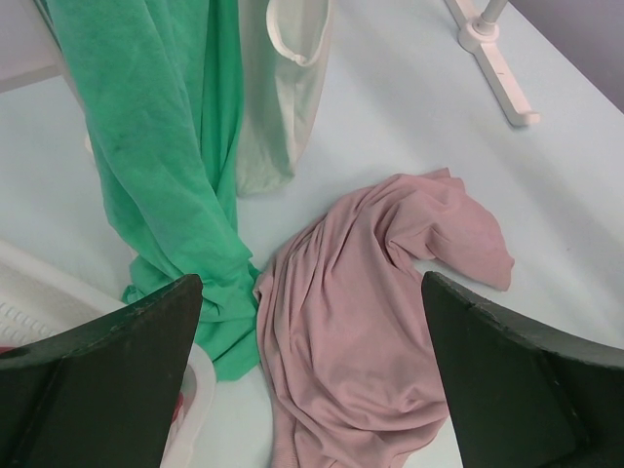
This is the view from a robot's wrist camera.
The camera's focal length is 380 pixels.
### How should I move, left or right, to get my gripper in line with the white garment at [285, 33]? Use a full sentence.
Relative to the gripper, the white garment at [285, 33] is on the left.

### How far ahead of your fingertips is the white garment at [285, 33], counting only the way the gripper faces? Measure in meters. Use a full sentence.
The along-axis distance from the fingertips to the white garment at [285, 33] works out to 0.22 meters.

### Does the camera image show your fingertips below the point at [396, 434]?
No.

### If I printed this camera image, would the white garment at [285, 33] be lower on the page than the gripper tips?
No.

